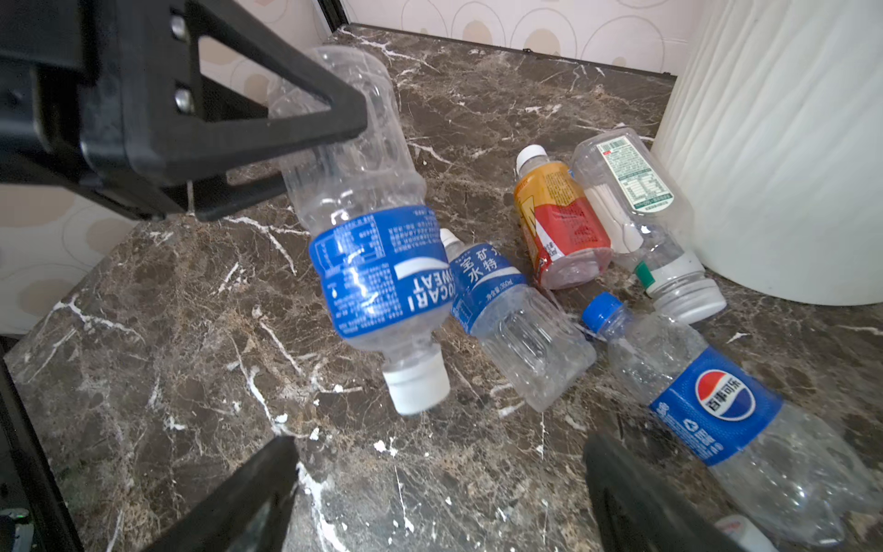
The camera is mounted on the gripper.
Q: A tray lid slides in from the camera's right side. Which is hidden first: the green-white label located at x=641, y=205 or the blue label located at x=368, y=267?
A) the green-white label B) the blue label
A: A)
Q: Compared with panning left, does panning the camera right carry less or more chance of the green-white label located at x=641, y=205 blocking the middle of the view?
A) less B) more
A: B)
